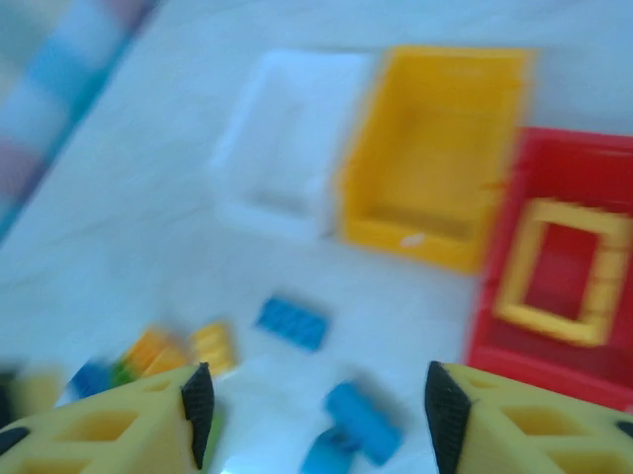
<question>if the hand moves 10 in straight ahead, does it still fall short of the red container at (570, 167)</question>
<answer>Nope.</answer>
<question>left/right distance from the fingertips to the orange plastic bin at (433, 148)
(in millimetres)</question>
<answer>118 mm to the right to line up with the orange plastic bin at (433, 148).</answer>
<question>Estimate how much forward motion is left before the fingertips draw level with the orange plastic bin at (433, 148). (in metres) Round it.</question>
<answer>0.32 m ahead.</answer>
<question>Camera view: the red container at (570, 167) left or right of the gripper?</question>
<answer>Pretty sure it's right.</answer>
